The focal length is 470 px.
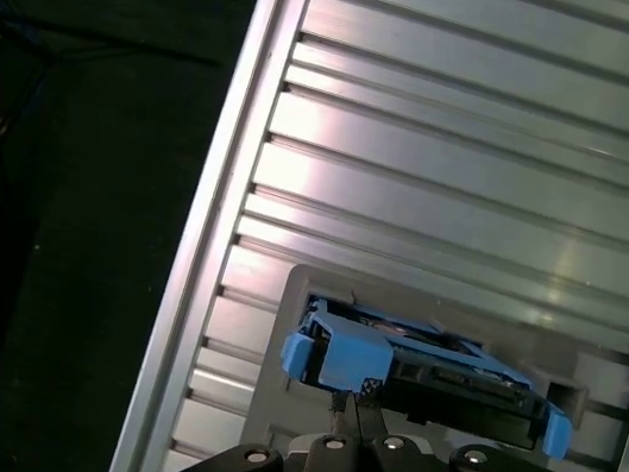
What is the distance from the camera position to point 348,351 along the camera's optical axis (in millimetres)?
189

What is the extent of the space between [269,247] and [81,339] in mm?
1013

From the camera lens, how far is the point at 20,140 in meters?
1.184

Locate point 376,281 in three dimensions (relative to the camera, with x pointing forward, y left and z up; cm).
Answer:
(34.5, -4.5, -3.3)

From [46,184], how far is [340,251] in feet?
3.569

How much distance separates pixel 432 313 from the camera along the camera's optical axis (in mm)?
344

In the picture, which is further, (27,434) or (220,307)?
(27,434)

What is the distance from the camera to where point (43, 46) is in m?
1.071

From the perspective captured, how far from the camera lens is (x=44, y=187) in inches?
46.44

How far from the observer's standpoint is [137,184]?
3.834 feet

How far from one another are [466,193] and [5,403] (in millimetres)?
1283

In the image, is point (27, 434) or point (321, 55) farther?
point (27, 434)

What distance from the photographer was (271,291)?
34.9cm

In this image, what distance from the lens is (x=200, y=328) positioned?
350mm

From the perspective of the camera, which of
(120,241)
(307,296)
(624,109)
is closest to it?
(307,296)

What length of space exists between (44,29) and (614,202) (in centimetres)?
103.2

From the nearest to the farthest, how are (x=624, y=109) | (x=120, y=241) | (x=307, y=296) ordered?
(x=307, y=296), (x=624, y=109), (x=120, y=241)

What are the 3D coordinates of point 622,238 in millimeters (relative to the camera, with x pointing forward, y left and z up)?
(339, -228, -2)

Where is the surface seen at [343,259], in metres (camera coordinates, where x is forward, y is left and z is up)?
(0.347, -0.021, -0.017)

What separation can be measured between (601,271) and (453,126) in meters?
0.153

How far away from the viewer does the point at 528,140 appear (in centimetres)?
34.1

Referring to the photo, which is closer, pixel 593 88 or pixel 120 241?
pixel 593 88

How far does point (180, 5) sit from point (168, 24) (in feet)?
0.187
